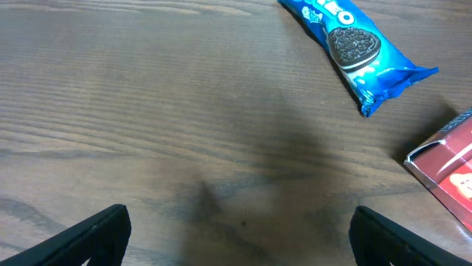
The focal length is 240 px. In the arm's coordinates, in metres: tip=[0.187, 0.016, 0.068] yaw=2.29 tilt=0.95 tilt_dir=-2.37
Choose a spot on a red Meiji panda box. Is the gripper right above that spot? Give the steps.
Red Meiji panda box: pixel (438, 162)
Going straight down, the gripper lands at: (243, 236)
Gap right in the image ~ 0.121 m
Gap up in the image ~ 0.040 m
Image right, in the arm's axes = (cos(yaw), sin(yaw)) = (cos(2.29), sin(2.29)) = (-0.659, 0.752)
Image up, in the arm's axes = (-sin(yaw), cos(yaw)) = (-0.752, -0.659)
Move = gap right * image right + gap up * image up = 0.121 * (-0.659, 0.752) + 0.040 * (-0.752, -0.659) = (-0.110, 0.065) m
New position = tip + move = (0.187, 0.016) + (-0.110, 0.065) = (0.077, 0.081) m
Length of the move = sqrt((-0.110)**2 + 0.065**2) = 0.128 m
Lined up (within 0.02 m)? 0.128 >= 0.02, so no
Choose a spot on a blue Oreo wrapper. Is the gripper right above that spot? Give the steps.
Blue Oreo wrapper: pixel (379, 72)
Going straight down, the gripper lands at: (243, 236)
Gap right in the image ~ 0.105 m
Gap up in the image ~ 0.113 m
Image right, in the arm's axes = (cos(yaw), sin(yaw)) = (cos(2.29), sin(2.29)) = (-0.659, 0.752)
Image up, in the arm's axes = (-sin(yaw), cos(yaw)) = (-0.752, -0.659)
Move = gap right * image right + gap up * image up = 0.105 * (-0.659, 0.752) + 0.113 * (-0.752, -0.659) = (-0.154, 0.004) m
New position = tip + move = (0.187, 0.016) + (-0.154, 0.004) = (0.033, 0.020) m
Length of the move = sqrt((-0.154)**2 + 0.004**2) = 0.154 m
Lined up (within 0.02 m)? 0.154 >= 0.02, so no
